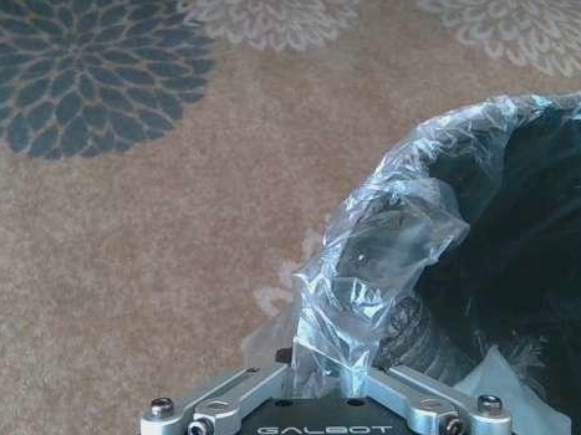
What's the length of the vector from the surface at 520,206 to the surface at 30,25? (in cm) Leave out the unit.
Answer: 71.8
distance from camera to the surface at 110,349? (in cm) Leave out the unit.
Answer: 47.9
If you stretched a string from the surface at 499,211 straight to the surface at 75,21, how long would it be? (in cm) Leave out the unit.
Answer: 69.5
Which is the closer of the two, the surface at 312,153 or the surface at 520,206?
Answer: surface at 520,206
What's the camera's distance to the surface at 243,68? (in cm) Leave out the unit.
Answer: 72.4
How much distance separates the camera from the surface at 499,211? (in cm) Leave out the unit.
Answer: 22.5
